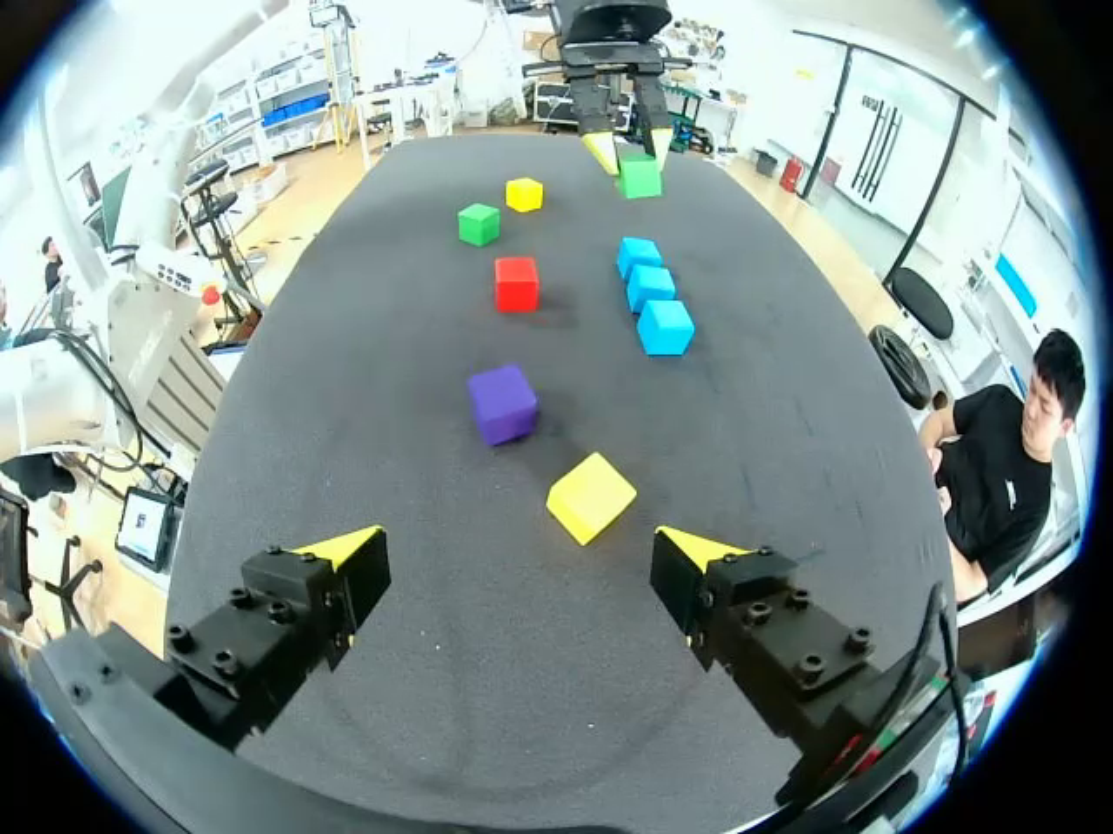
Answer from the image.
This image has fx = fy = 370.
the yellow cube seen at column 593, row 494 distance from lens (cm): 16.5
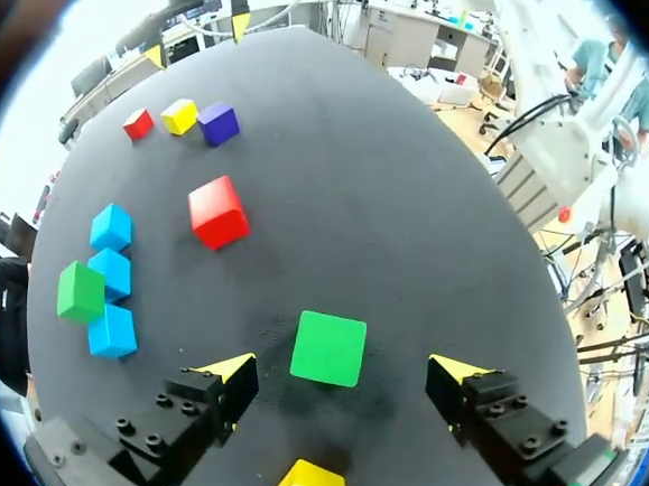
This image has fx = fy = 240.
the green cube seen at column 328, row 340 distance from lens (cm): 10.0
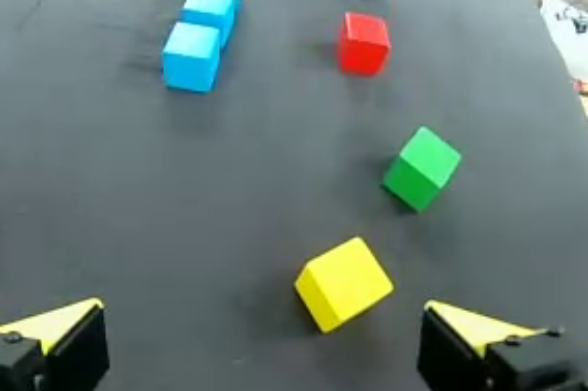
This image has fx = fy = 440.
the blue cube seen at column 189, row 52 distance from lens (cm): 25.5
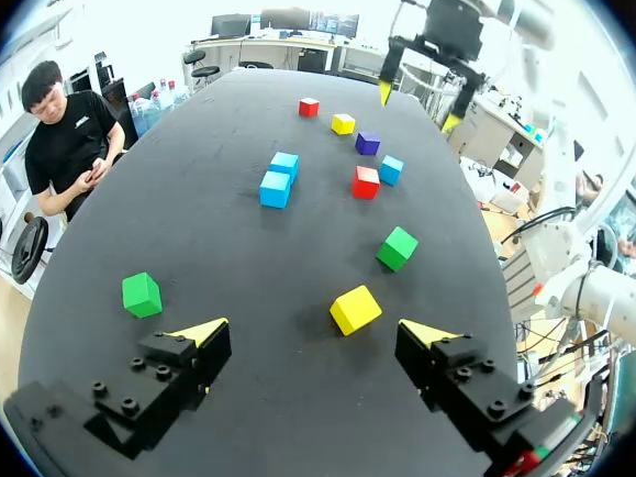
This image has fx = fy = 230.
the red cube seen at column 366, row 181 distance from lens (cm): 28.3
